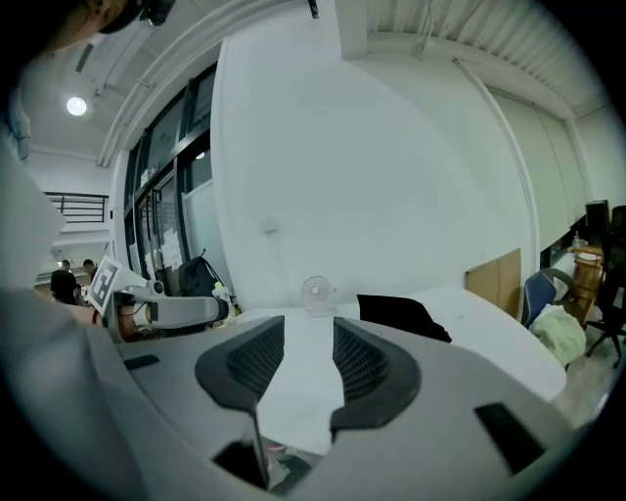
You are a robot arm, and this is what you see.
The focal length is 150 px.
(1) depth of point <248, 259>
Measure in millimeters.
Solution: About 890mm
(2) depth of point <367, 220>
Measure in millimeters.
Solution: About 727mm
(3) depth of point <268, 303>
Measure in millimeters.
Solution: About 889mm
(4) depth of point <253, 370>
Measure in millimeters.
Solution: About 71mm
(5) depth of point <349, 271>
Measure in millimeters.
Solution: About 768mm
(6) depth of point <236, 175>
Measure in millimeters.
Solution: About 858mm
